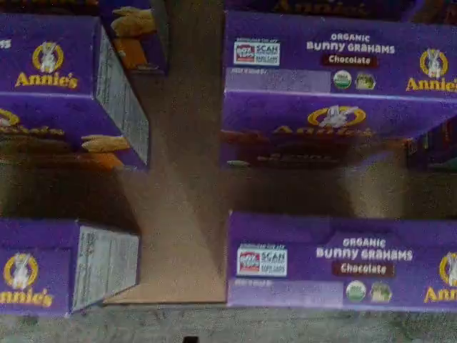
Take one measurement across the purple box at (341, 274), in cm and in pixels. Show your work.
True size ~ 4.3 cm
Opposite edges: (341, 308), (343, 220)
Apparent size = sqrt((343 - 341)**2 + (308 - 220)**2) = 88 px
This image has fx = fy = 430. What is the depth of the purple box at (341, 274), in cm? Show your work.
Distance = focal length * true size / apparent size = 430 * 4.3 / 88 = 21.0 cm
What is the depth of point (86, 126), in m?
0.271
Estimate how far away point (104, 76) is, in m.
0.246
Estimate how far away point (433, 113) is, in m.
0.250
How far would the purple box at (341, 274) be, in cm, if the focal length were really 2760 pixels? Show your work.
Distance = focal length * true size / apparent size = 2760 * 4.3 / 88 = 134.9 cm
